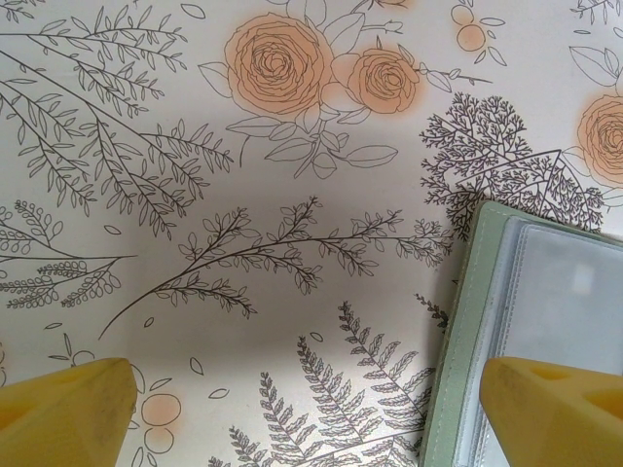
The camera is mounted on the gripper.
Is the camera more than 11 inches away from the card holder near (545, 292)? nope
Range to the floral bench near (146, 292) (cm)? 13
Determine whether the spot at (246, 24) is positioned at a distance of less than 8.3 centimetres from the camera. nope
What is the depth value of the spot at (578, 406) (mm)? 67
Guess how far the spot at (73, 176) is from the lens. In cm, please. 13
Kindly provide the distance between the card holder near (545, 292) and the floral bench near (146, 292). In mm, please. 144
